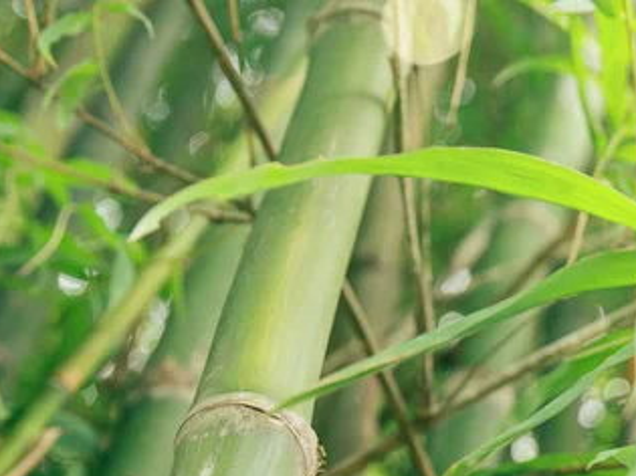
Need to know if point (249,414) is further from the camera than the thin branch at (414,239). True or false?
False

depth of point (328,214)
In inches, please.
About 34.2 inches

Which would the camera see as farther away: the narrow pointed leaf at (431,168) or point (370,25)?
Point (370,25)

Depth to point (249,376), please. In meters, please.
About 0.797 meters

